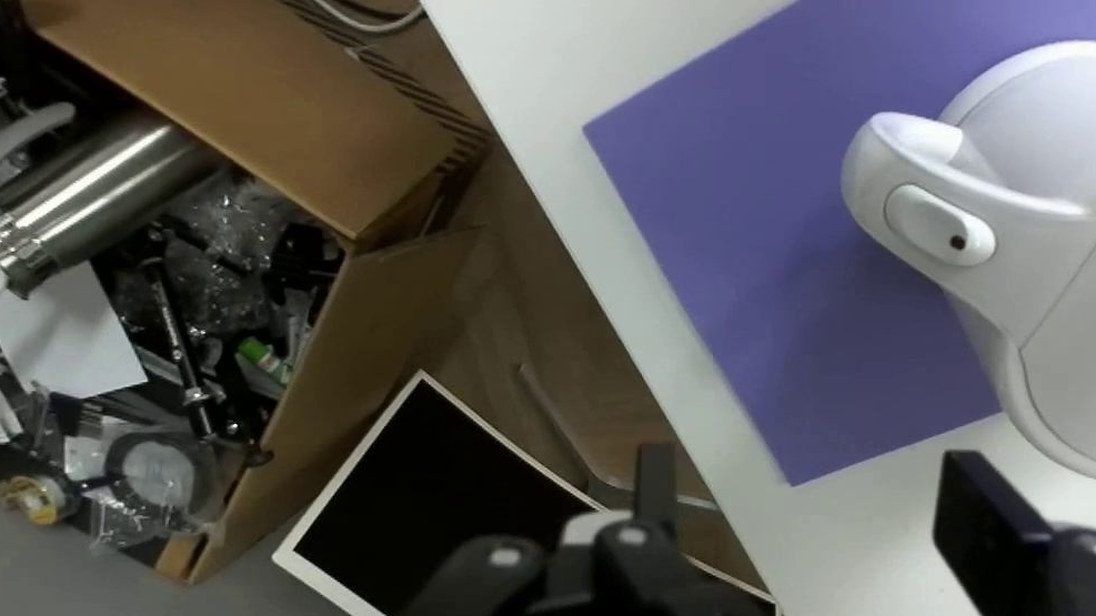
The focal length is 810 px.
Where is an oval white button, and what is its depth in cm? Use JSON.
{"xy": [932, 226], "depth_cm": 26.6}
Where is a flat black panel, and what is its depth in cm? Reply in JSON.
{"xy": [439, 523], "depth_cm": 111.5}
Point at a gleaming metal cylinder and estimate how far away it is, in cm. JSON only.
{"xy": [104, 188], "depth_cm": 74.9}
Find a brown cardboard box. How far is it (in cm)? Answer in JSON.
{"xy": [359, 367], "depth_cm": 98.7}
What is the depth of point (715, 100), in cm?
41.9
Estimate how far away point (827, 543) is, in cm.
56.7
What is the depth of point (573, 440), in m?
1.473
